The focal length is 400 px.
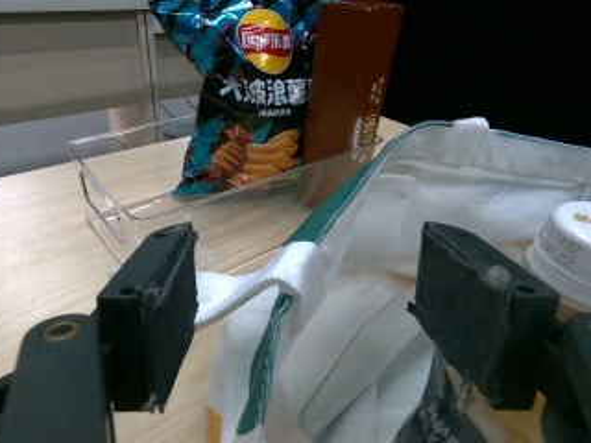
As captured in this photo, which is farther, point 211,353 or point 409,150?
point 211,353

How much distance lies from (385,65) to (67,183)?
349 millimetres

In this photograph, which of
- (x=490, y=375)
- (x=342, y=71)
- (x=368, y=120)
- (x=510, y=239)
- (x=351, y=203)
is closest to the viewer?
(x=490, y=375)

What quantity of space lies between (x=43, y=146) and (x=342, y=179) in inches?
80.40

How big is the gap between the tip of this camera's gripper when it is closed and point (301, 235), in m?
0.048

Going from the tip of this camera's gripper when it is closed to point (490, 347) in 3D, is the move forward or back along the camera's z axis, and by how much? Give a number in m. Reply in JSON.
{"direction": "back", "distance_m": 0.037}

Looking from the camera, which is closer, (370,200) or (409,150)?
(409,150)

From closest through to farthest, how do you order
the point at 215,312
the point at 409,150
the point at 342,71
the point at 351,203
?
1. the point at 215,312
2. the point at 351,203
3. the point at 409,150
4. the point at 342,71

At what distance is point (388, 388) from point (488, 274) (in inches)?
7.74

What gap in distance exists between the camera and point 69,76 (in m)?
1.383

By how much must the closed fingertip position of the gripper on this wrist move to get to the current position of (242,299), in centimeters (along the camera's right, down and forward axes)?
(-2.2, 1.9, 1.7)

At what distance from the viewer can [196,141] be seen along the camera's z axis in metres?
0.381

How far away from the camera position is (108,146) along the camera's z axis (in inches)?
14.69

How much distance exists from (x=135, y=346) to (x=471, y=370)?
0.214 ft

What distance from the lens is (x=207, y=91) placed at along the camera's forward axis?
35.5cm

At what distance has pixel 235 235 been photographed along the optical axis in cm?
36.9

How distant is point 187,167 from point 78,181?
0.449ft

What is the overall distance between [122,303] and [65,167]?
469mm

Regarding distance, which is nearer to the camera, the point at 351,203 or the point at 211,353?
the point at 351,203

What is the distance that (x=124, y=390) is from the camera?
69 mm

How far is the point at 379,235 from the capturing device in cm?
27.0

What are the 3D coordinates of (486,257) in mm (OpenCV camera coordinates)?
(39, 7, 84)

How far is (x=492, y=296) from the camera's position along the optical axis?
0.075 meters

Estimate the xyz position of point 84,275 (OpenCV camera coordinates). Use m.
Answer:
(-0.168, 0.043, 0.307)

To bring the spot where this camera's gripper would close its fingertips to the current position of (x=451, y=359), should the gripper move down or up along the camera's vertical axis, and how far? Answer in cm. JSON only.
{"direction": "down", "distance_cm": 2.4}

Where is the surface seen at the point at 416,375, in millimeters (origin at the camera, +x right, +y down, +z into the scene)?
(77, 98, 259)

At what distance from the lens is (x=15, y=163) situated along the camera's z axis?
175.5 cm
